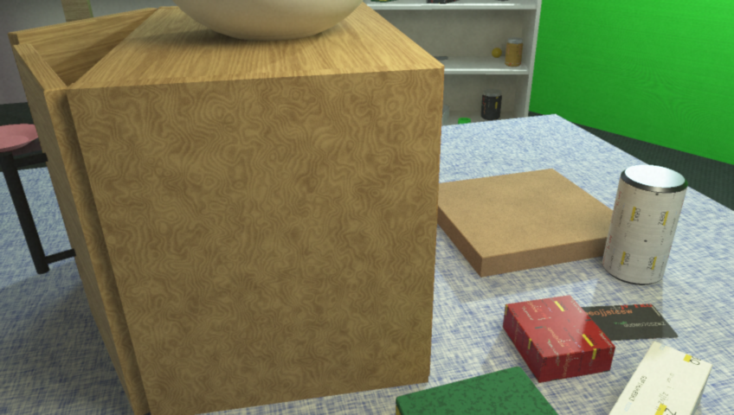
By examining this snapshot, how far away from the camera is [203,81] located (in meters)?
0.356

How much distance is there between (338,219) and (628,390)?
0.264 metres

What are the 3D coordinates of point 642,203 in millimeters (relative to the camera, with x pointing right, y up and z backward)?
(289, 4, -590)

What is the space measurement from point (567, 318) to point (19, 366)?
0.522 m

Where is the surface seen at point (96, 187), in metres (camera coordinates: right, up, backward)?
(-0.180, 0.014, -0.375)

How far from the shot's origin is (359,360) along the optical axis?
0.482 metres

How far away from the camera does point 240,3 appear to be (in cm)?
41.9

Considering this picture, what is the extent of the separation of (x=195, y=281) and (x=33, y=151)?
1430 mm

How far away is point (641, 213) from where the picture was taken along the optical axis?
59.5 cm

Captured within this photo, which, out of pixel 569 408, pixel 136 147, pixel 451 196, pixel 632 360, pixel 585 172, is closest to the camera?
pixel 136 147

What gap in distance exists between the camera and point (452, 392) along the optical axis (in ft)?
1.475

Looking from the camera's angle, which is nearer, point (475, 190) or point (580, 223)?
point (580, 223)

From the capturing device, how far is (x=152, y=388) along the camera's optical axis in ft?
1.503

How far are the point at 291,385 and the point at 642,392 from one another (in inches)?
11.13

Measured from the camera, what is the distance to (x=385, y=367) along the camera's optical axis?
491mm

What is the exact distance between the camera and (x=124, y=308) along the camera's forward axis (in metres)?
0.420

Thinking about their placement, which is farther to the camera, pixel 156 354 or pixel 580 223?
pixel 580 223
